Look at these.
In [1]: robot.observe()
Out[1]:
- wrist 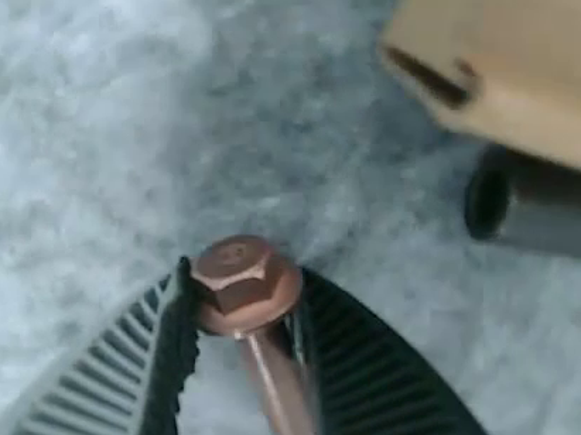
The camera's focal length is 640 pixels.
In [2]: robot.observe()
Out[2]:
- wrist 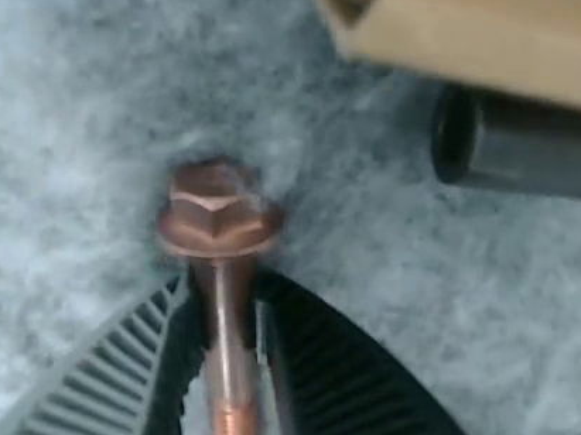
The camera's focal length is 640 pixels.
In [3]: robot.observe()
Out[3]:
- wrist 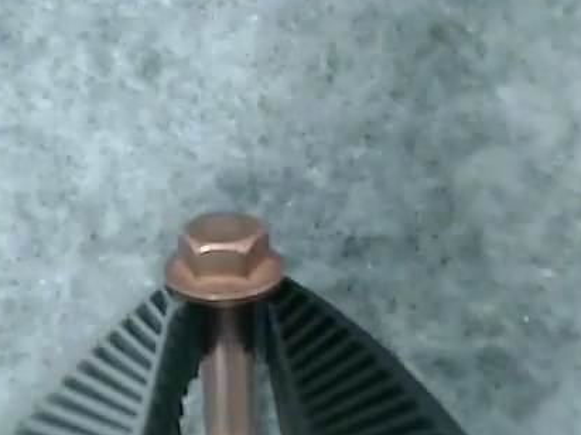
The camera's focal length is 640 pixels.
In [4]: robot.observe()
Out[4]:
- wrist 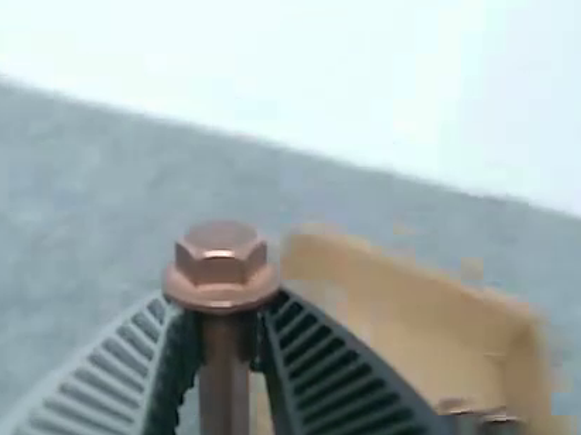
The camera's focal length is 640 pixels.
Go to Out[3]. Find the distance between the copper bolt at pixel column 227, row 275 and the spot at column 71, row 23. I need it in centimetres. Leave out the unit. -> 6.2
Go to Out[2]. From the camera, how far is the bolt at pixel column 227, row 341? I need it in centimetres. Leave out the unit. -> 12.0
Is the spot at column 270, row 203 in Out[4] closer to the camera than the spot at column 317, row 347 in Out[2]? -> no
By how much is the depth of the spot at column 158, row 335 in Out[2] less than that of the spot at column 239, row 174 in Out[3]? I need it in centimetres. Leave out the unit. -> 3.0
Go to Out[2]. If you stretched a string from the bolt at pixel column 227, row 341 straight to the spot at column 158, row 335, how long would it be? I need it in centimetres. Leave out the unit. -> 1.6
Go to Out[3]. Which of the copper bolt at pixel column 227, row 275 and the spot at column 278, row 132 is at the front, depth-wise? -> copper bolt at pixel column 227, row 275
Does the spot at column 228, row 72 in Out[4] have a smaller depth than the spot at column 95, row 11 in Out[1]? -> no
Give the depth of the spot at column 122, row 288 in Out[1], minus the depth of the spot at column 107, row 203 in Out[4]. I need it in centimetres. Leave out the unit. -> -25.1
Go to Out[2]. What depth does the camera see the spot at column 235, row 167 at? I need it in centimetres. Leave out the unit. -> 11.5
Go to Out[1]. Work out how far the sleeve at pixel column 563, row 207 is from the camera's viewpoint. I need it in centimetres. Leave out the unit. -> 12.4
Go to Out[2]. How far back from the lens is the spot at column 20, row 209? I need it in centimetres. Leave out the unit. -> 12.1
